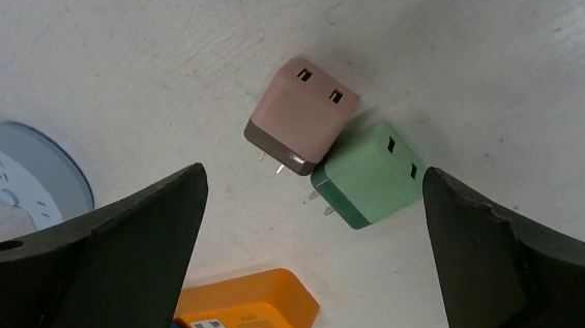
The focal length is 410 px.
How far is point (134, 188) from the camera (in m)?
0.302
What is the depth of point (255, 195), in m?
0.264
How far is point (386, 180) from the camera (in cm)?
19.1
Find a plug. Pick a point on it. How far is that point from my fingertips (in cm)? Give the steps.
Where the fingertips would meet: at (314, 177), depth ≈ 14.9 cm
Plug: at (304, 108), depth ≈ 18.6 cm
Forward = object depth - fingertip depth = 18.6 - 14.9 = 3.7 cm
Right of the fingertips ≈ -0.6 cm
Down from the fingertips ≈ -2.8 cm
Total distance = sqrt(forward^2 + right^2 + down^2) = sqrt(3.7^2 + (-0.6)^2 + (-2.8)^2) = 4.7 cm
